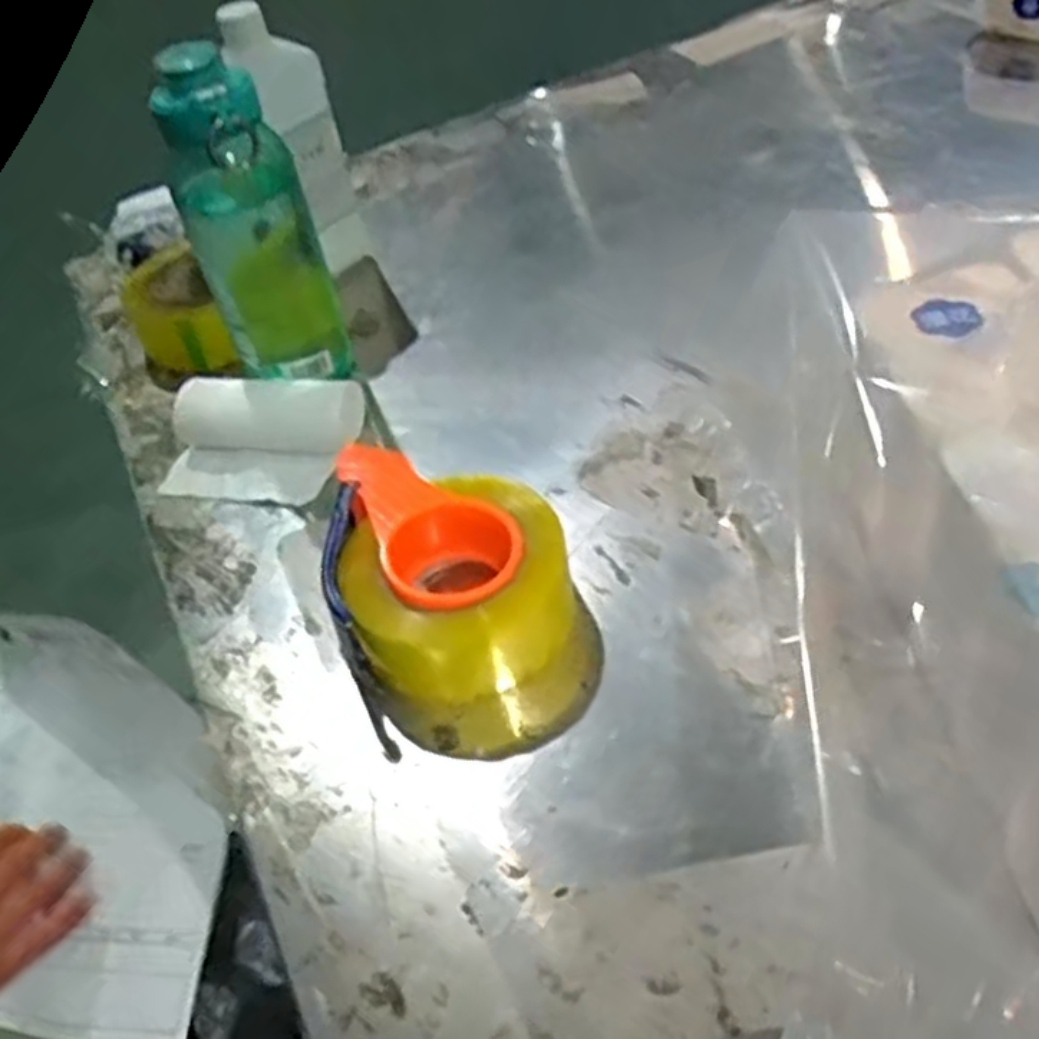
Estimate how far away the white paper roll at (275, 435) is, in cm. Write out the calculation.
Edges: (172, 424), (363, 429)
True size ~ 13.7 cm
Size in pixels = sqrt((363 - 172)**2 + (429 - 424)**2) = 191 px
Focal length ~ 1000 px
Depth = focal length * true size / size in pixels = 1000 * 13.7 / 191 = 71.7 cm
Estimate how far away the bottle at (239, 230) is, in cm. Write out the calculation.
Edges: (188, 41), (299, 379)
True size ~ 25.1 cm
Size in pixels = sqrt((299 - 188)**2 + (379 - 41)**2) = 356 px
Depth = focal length * true size / size in pixels = 1000 * 25.1 / 356 = 70.5 cm
